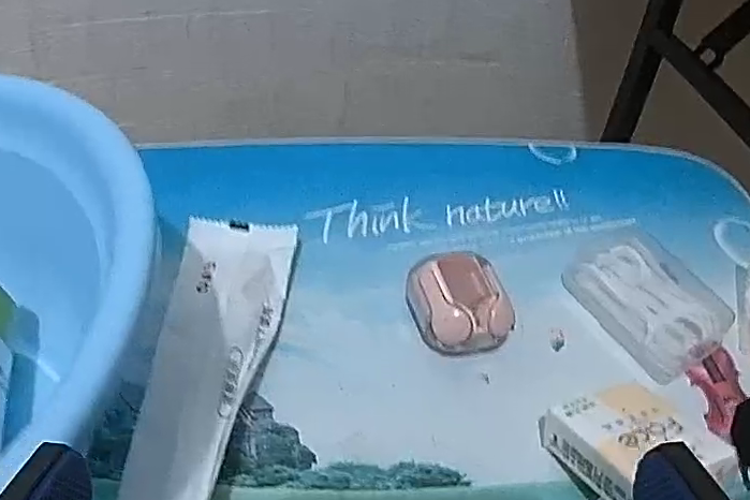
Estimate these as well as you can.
**Question:** If a caption for this image read 'the yellow-white tissue pack is on the left, the long white sachet near x=207, y=401 is on the right', would the caption contain an error?
**Answer:** Yes

**Question:** With left and right reversed by mistake, which of the long white sachet near x=207, y=401 or the yellow-white tissue pack would be picked as 'the one on the right'?
**Answer:** The long white sachet

